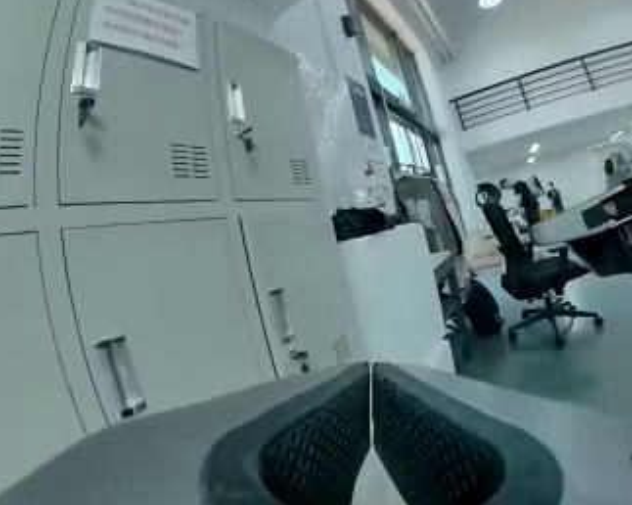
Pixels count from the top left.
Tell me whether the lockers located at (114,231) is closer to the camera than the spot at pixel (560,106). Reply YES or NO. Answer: YES
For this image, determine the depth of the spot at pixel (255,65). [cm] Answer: Depth: 65.7 cm.
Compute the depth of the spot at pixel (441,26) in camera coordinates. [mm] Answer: 5001 mm from the camera.
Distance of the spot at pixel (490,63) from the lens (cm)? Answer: About 505.5 cm.
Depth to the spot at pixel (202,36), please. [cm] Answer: The depth is 53.9 cm.
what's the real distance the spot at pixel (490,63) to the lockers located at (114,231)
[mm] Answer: Close to 7502 mm.
